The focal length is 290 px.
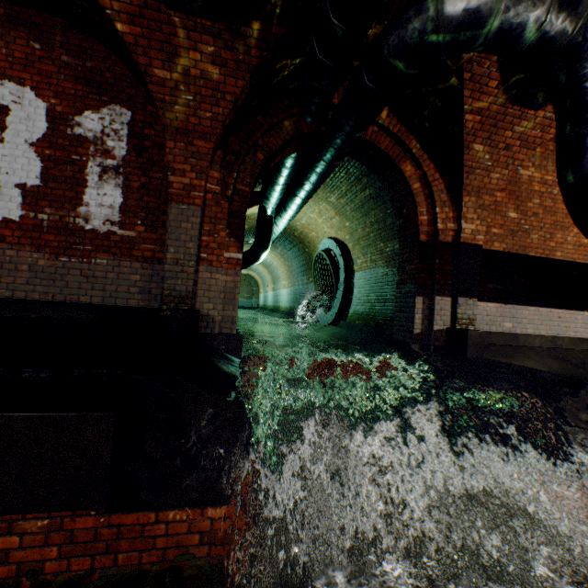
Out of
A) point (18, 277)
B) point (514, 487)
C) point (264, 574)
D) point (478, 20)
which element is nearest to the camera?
point (264, 574)

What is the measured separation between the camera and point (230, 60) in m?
3.90

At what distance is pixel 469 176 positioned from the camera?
17.1 ft

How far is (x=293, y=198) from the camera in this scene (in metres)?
7.87

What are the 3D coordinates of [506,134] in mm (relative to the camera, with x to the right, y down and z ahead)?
(3563, -2671, 4926)

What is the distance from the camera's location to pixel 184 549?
2316 mm

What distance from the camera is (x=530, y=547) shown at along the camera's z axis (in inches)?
109

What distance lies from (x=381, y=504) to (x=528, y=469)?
5.03ft

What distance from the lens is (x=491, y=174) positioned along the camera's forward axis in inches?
207

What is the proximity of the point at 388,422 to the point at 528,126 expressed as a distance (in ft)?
17.4

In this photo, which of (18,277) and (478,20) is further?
(18,277)

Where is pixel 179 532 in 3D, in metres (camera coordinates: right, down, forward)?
(-0.90, 1.88, 2.31)

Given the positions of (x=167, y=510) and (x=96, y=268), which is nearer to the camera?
(x=167, y=510)

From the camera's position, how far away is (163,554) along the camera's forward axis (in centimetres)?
228

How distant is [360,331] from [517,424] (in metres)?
5.86

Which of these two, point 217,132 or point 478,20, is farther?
point 217,132

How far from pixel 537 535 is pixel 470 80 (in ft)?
19.0

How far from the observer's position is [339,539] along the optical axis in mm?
2805

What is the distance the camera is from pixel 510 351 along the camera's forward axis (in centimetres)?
538

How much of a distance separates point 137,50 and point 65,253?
9.30ft

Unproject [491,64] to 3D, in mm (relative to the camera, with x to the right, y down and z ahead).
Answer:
(2791, -3247, 4164)

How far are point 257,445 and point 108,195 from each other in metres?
4.07

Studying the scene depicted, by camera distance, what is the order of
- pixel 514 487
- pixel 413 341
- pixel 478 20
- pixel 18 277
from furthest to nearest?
pixel 413 341
pixel 18 277
pixel 514 487
pixel 478 20
